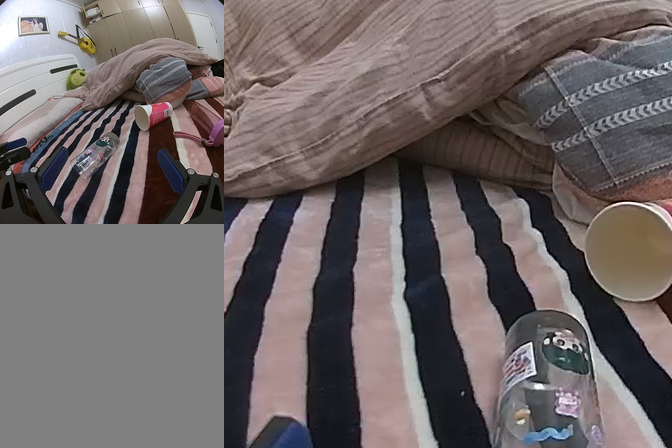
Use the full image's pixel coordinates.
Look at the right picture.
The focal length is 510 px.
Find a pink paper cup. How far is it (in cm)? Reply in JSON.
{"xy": [639, 247], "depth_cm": 40.2}
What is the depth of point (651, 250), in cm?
39.5
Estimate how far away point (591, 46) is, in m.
0.550
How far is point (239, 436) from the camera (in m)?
0.241
